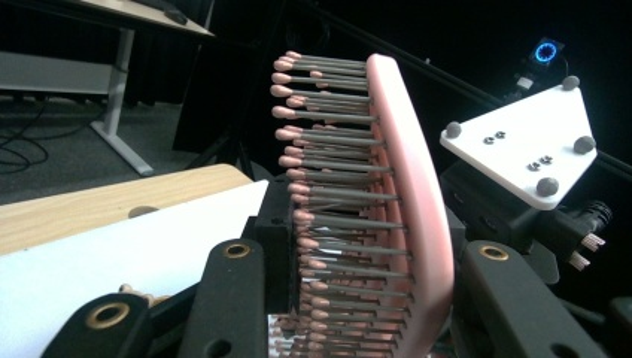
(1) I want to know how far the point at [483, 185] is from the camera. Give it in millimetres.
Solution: 139
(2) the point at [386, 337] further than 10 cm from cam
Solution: No
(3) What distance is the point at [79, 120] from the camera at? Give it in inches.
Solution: 67.5
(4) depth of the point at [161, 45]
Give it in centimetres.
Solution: 201.3
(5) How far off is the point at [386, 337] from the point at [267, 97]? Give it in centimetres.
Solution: 157.3
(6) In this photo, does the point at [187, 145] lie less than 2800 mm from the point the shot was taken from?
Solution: Yes
